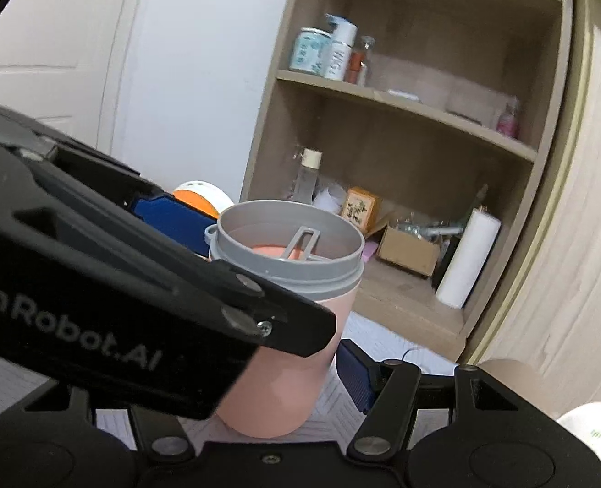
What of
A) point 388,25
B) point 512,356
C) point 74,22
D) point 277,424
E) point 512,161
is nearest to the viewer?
point 277,424

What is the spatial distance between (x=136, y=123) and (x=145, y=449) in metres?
1.352

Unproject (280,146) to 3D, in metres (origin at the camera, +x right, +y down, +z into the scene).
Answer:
(-0.038, -0.196, 0.663)

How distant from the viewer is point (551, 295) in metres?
0.385

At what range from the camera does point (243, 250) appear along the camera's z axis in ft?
0.328

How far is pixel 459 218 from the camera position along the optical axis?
718 millimetres

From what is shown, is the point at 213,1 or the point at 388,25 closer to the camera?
the point at 388,25

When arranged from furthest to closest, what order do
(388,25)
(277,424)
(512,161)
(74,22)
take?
(74,22), (388,25), (512,161), (277,424)

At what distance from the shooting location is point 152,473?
0.143 ft

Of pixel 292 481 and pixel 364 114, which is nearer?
pixel 292 481

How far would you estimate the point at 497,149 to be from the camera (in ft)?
1.754

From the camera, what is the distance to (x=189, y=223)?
5.96 inches

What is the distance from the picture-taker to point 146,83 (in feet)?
3.552

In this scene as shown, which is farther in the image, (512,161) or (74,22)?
(74,22)

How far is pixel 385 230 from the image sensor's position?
0.661 meters

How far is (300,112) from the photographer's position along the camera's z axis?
2.228 feet

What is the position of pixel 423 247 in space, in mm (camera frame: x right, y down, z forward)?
(237, 5, 627)

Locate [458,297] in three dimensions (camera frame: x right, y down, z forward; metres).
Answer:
(0.289, 0.091, 0.566)

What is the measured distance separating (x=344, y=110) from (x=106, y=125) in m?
0.921

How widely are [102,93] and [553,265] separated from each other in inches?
54.74

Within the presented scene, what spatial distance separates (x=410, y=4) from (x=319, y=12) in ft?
0.803

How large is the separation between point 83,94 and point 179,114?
37.8 centimetres

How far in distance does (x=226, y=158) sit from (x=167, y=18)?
2.005 ft
